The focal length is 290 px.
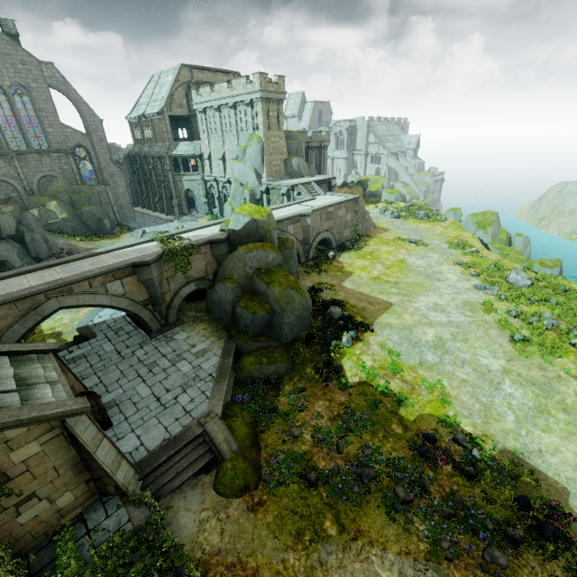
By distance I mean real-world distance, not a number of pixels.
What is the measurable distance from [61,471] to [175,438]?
3.91m

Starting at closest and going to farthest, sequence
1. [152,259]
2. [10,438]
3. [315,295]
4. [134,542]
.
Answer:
[10,438] < [134,542] < [152,259] < [315,295]

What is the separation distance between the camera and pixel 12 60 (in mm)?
32594

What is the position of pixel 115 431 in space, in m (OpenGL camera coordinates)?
(-7.40, -6.12, -12.36)

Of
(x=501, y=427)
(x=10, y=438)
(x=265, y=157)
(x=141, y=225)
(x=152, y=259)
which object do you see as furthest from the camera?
(x=141, y=225)

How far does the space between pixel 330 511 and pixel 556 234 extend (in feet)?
221

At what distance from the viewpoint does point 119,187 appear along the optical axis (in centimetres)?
4375

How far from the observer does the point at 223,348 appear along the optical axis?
55.8ft

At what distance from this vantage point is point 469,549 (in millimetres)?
9227

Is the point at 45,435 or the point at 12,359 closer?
the point at 45,435

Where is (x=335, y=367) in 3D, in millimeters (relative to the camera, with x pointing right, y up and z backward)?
(2547, -4245, -15523)

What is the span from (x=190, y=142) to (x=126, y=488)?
145 feet

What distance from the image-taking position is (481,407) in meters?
13.7

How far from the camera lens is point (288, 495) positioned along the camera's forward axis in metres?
10.9

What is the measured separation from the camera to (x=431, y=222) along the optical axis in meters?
37.7

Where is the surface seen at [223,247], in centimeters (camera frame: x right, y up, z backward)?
(-455, 285, -2008)

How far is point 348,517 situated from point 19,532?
1016 centimetres

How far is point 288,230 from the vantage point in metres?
25.1

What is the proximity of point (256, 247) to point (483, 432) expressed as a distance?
14.9 metres

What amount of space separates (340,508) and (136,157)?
5703 centimetres

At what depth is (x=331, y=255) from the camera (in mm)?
27953

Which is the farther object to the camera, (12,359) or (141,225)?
(141,225)

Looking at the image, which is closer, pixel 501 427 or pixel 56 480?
pixel 56 480
